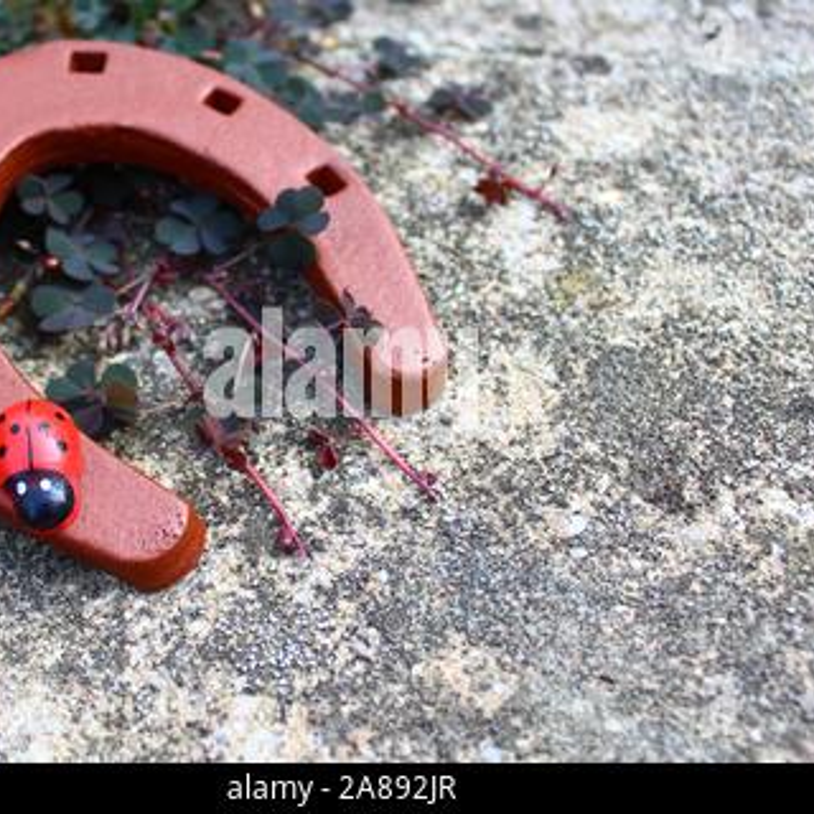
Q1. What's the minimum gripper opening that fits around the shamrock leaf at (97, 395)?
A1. Around 1.2 cm

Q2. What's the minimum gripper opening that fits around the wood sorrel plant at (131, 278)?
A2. Around 4.2 cm

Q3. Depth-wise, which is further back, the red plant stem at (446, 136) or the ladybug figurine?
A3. The red plant stem

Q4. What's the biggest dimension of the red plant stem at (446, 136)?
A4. Around 4.6 cm

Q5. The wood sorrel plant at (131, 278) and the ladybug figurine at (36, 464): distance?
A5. Around 4.9 cm

